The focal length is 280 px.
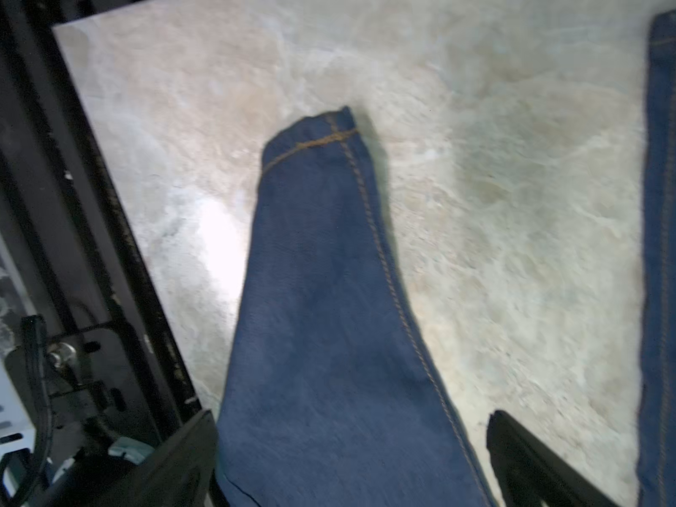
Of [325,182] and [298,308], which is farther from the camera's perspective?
[298,308]

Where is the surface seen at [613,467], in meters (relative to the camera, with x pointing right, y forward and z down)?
(0.222, 0.213, 0.160)

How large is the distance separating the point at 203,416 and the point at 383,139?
15.6 centimetres

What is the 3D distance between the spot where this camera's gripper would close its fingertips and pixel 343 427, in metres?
0.124

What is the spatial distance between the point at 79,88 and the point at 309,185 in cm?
13.7

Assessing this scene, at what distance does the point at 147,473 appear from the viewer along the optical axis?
0.220 ft

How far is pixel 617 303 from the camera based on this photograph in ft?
0.632

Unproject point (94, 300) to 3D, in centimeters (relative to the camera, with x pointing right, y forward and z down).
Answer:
(-14.9, 18.2, 2.7)

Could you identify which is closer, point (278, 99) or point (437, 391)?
point (278, 99)

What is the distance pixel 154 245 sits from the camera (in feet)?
0.585

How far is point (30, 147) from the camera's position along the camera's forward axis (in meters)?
0.169

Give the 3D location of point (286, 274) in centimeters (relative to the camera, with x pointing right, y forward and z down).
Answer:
(-3.0, 16.8, 1.2)

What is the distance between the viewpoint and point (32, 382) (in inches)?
7.06

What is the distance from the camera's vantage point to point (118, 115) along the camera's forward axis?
167 mm

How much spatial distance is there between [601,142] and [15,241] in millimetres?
362

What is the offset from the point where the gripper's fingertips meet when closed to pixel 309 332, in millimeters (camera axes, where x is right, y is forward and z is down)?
(-22, 93, -5)

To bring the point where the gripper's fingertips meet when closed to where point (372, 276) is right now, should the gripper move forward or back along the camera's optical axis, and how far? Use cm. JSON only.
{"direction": "forward", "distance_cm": 9.0}

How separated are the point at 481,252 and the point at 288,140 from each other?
0.450ft

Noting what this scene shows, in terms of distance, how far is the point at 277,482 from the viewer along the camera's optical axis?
0.668 ft

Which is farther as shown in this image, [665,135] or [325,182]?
[665,135]

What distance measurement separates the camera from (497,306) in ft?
0.625

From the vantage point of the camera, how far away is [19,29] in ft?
0.531

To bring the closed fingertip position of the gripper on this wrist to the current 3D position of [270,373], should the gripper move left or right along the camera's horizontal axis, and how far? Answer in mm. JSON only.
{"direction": "left", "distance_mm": 47}

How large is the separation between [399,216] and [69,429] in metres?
0.242

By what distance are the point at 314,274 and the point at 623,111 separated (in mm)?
218
